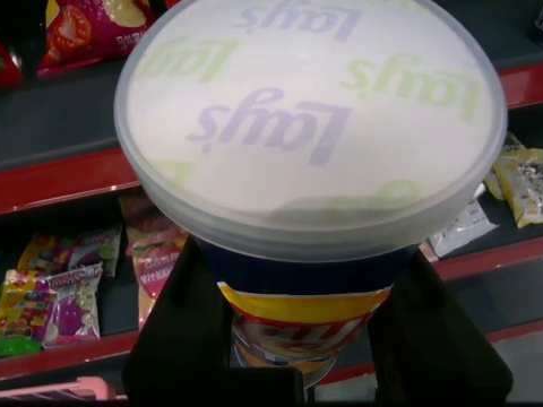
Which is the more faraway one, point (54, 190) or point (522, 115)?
point (522, 115)
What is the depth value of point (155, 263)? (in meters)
0.700 m
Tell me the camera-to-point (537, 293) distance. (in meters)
1.060 m
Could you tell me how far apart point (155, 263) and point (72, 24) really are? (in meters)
0.427 m
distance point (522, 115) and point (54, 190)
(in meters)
0.998 m
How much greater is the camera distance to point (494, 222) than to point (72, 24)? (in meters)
0.322 m
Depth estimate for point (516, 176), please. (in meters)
0.780 m
